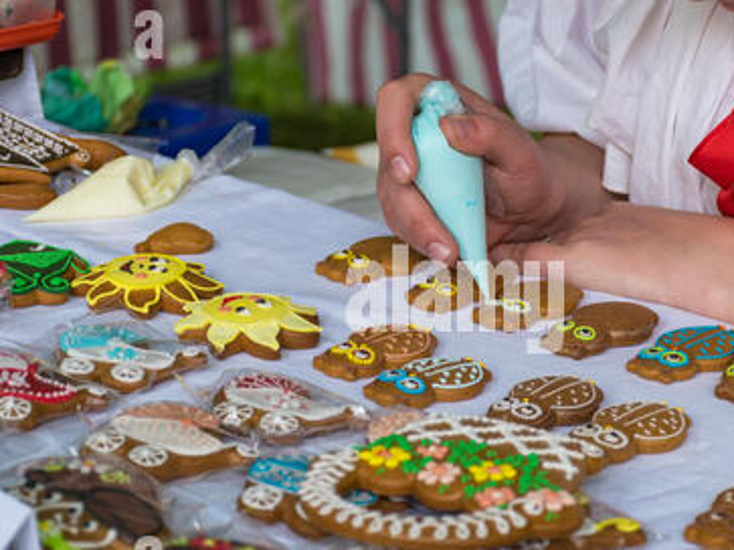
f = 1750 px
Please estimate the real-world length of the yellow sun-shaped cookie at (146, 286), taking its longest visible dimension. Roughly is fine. 4 in
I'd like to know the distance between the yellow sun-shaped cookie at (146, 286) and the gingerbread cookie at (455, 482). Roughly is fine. 12 in
